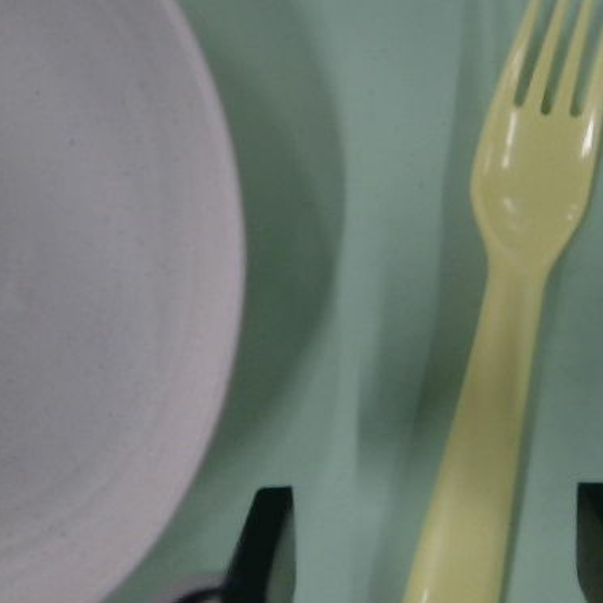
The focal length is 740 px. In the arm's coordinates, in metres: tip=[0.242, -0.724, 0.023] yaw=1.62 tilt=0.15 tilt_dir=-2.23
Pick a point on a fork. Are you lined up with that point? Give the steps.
Fork: pixel (522, 334)
Spot straight below the gripper: (436, 504)
Offset right in the picture ~ 0.020 m
Offset up in the picture ~ 0.040 m
Picture right, in the arm's axes = (cos(yaw), sin(yaw)) = (cos(1.62), sin(1.62)) = (-0.049, 0.999)
Picture up, in the arm's axes = (-sin(yaw), cos(yaw)) = (-0.999, -0.049)
Move = offset right * picture right + offset up * picture up = 0.020 * (-0.049, 0.999) + 0.040 * (-0.999, -0.049) = (-0.041, 0.018) m
Target = tip + move = (0.242, -0.724) + (-0.041, 0.018) = (0.201, -0.706) m
Length of the move = sqrt((-0.041)**2 + 0.018**2) = 0.045 m
Lined up (within 0.02 m)? 0.045 >= 0.02, so no
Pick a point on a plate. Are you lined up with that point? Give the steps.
Plate: pixel (71, 271)
Spot straight below the gripper: (436, 504)
Offset right in the picture ~ -0.086 m
Offset up in the picture ~ 0.056 m
Picture right, in the arm's axes = (cos(yaw), sin(yaw)) = (cos(1.62), sin(1.62)) = (-0.049, 0.999)
Picture up, in the arm's axes = (-sin(yaw), cos(yaw)) = (-0.999, -0.049)
Move = offset right * picture right + offset up * picture up = -0.086 * (-0.049, 0.999) + 0.056 * (-0.999, -0.049) = (-0.052, -0.089) m
Target = tip + move = (0.242, -0.724) + (-0.052, -0.089) = (0.190, -0.813) m
Length of the move = sqrt((-0.052)**2 + (-0.089)**2) = 0.103 m
Lined up (within 0.02 m)? 0.103 >= 0.02, so no
